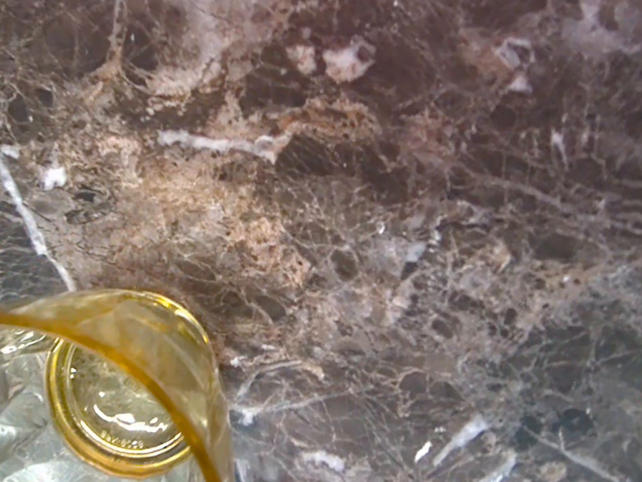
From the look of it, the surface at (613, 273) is 19 centimetres from the camera.
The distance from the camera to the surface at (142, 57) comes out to 16 centimetres.
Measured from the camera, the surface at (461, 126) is 18 centimetres away.
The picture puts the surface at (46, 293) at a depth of 16 centimetres.
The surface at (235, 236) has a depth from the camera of 17 centimetres.
